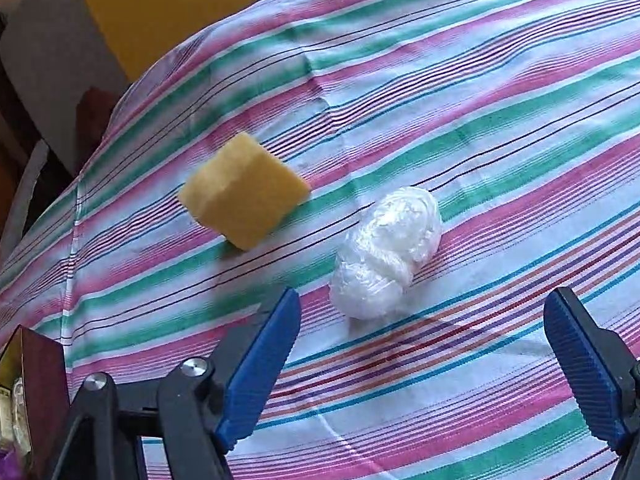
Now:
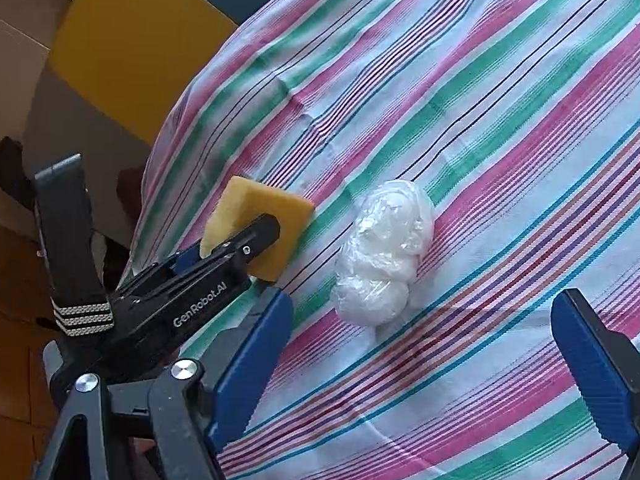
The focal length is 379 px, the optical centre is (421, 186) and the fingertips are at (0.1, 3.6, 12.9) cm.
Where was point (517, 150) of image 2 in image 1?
[529, 197]
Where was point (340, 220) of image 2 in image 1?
[337, 210]
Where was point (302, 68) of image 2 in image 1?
[331, 54]
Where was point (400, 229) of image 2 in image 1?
[415, 233]
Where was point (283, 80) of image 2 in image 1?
[309, 59]
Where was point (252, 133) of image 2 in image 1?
[259, 98]
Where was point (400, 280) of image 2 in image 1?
[400, 281]
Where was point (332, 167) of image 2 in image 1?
[339, 158]
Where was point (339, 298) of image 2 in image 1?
[343, 282]
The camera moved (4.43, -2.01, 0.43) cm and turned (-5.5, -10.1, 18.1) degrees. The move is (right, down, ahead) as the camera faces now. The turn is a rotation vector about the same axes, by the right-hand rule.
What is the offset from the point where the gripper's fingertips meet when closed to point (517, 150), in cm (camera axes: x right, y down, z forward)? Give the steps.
Same point in image 1: (529, 197)
Lens distortion: small
Corrected for the turn = (529, 197) rotated by (5.5, 10.1, -18.1) degrees = (598, 113)
Parallax in x = 598 - 517 = 81 px
Pixels from centre = 598 - 421 = 177 px
Depth = (focal length × move right - pixels from centre × move ahead) / parallax = (379 × 4.43 - 177 × 0.43) / 81 = (1678.97 - 76.11) / 81 = 1602.86 / 81 = 19.8 cm
Right of the camera ≈ 5.2 cm
Down from the camera ≈ -1.9 cm
From the fingertips = (right, down, depth) - fingertips = (5.2, -1.9, 19.8) - (0.1, 3.6, 12.9) = (5.1, -5.5, 6.9) cm
Would the fingertips close on that exact spot? no
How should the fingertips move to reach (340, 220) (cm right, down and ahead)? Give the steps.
Same point in image 1: (337, 210)
Lens distortion: small
Corrected for the turn = (337, 210) rotated by (5.5, 10.1, -18.1) degrees = (410, 188)
Parallax in x = 410 - 340 = 70 px
Pixels from centre = 410 - 421 = -11 px
Depth = (focal length × move right - pixels from centre × move ahead) / parallax = (379 × 4.43 - (-11) × 0.43) / 70 = (1678.97 - (-4.73)) / 70 = 1683.7 / 70 = 24.1 cm
Right of the camera = (x - centre x) × depth / focal length = (340 - 421) × 24.1 / 379 = -5.2 cm
Down from the camera = (y - centre y) × depth / focal length = (220 - 186) × 24.1 / 379 = 2.2 cm
From the fingertips = (right, down, depth) - fingertips = (-5.2, 2.2, 24.1) - (0.1, 3.6, 12.9) = (-5.3, -1.4, 11.2) cm
Would the fingertips close on that exact spot? no
